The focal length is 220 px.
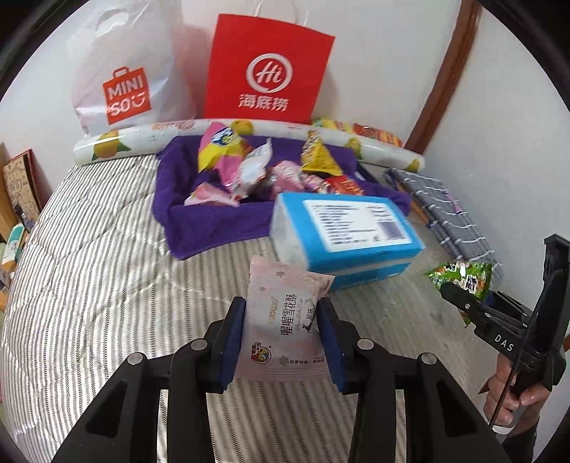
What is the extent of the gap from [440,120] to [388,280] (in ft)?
2.268

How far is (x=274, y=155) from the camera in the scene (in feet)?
1.214

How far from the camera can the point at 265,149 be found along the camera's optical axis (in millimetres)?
234

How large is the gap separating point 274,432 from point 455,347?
24.3 centimetres

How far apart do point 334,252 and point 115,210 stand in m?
0.270

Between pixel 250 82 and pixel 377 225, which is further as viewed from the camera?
pixel 250 82

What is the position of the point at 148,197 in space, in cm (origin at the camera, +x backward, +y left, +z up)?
(-25.1, 17.9, 6.8)

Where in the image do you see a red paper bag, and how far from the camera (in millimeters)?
[267,71], 307 millimeters

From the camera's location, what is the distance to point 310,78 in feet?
1.101

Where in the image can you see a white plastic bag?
(124, 78)

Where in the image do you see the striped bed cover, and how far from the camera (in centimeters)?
(106, 267), 17.2 centimeters

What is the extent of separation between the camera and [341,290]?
0.715 feet

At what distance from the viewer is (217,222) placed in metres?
0.209

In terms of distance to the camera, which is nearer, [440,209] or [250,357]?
[250,357]

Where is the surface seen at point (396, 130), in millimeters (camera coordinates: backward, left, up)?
(-599, -398, 402)

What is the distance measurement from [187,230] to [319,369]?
0.552ft

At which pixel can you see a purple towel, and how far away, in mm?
[213, 221], 207 mm

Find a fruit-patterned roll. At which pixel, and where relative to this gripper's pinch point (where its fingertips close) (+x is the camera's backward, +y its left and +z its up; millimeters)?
(118, 150), offset (-143, 283, 204)

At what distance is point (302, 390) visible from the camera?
14.6 cm

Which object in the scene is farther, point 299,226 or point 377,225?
point 377,225

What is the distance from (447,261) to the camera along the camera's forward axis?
305 millimetres

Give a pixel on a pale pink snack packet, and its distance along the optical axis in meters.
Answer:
(285,320), 0.105 meters

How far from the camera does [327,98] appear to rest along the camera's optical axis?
1.569 ft
